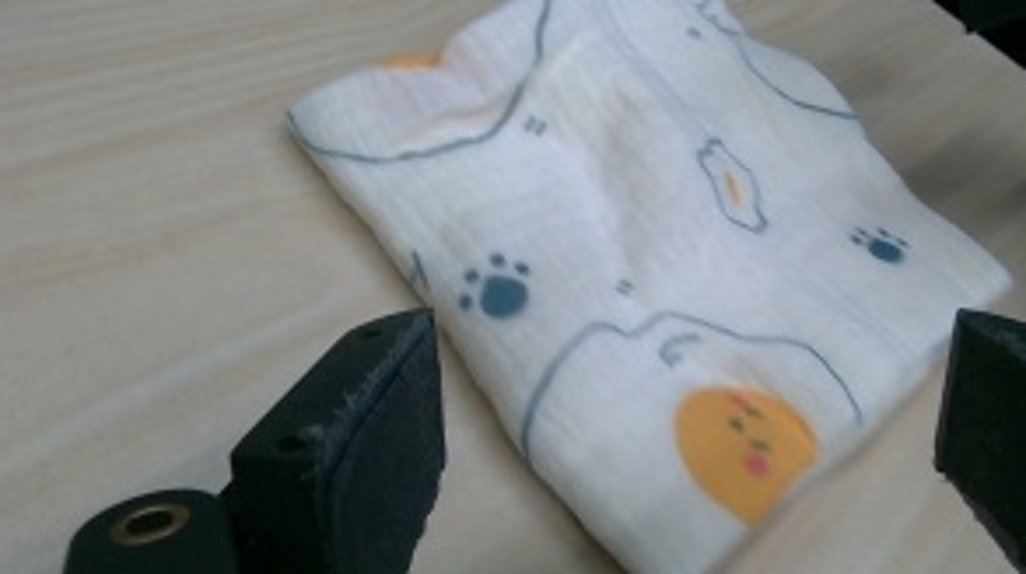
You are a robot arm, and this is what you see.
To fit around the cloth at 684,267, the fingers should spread 0.139 m.
